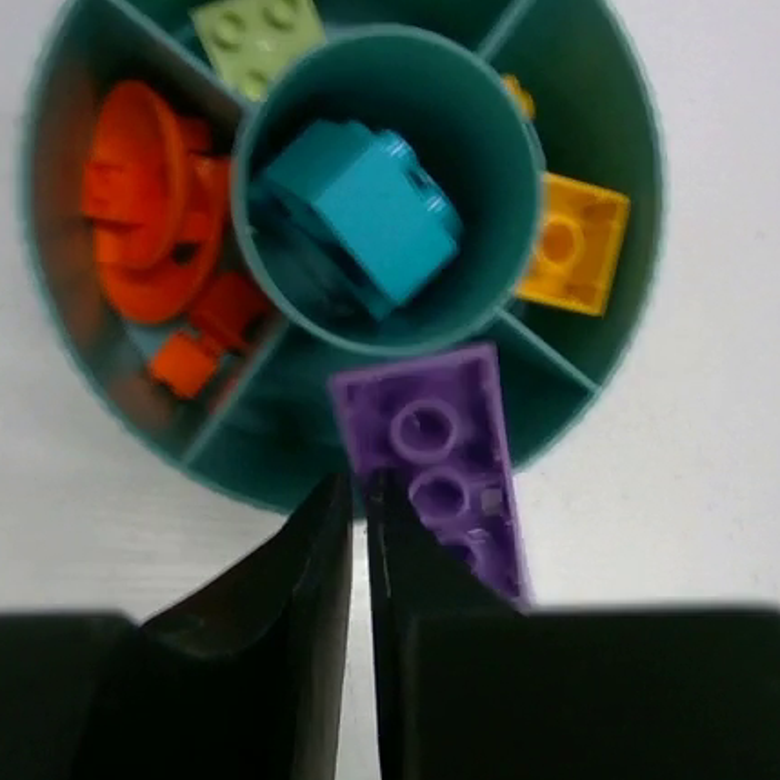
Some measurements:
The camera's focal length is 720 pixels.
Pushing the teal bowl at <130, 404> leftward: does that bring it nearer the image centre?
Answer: No.
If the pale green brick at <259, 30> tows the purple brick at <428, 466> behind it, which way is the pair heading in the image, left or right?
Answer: Left.
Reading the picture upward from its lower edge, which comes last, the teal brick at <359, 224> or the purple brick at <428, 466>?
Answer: The teal brick.
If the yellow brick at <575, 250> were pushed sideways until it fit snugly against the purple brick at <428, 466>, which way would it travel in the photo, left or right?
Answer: Left.
